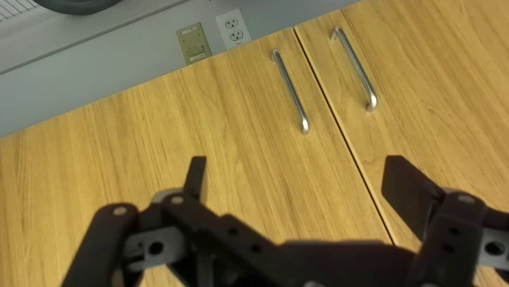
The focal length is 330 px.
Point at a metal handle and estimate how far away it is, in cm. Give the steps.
Pixel: (304, 125)
Edge pixels: (275, 48), (307, 133)
Apparent size = √((307 − 275)² + (133 − 48)²) = 91 px
Physical size ≈ 10.6 cm
Distance = focal length × physical size ÷ apparent size = 330 × 10.6 ÷ 91 = 38.4 cm
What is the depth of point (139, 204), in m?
0.387
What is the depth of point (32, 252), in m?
0.392
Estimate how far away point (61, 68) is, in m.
0.888
